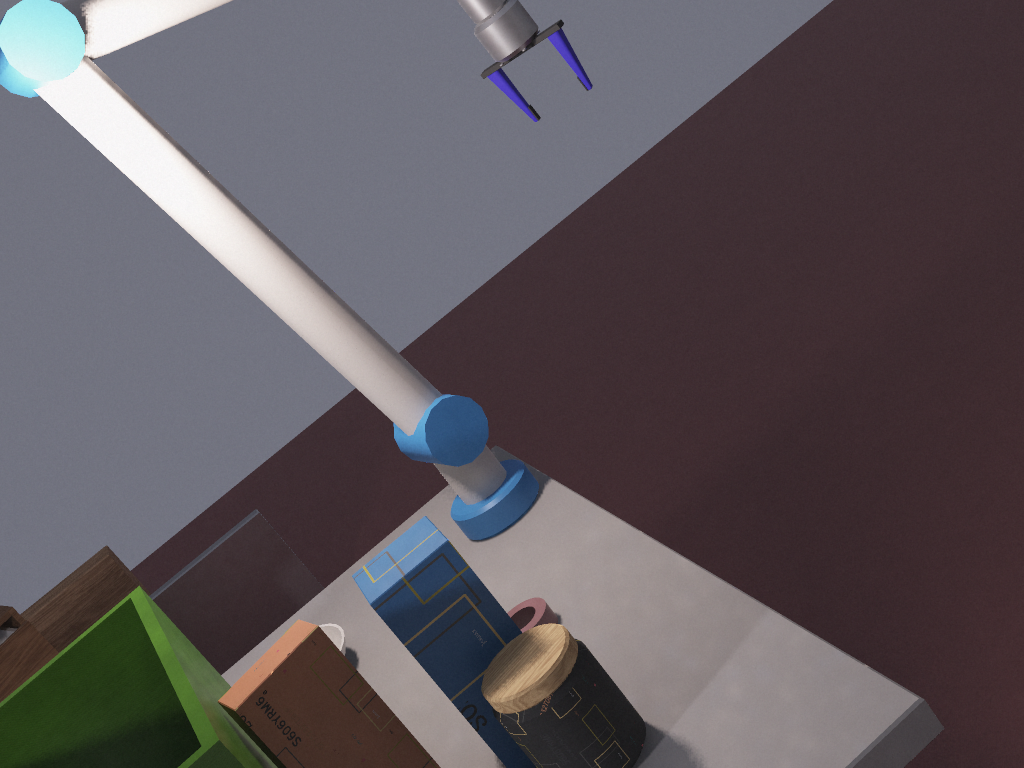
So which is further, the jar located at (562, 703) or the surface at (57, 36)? The surface at (57, 36)
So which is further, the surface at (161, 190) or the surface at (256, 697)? The surface at (161, 190)
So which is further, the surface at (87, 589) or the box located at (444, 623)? The surface at (87, 589)
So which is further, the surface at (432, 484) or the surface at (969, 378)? The surface at (432, 484)
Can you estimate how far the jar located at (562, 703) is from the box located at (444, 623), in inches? 4.4 in
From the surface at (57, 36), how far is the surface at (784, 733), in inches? 32.8 in
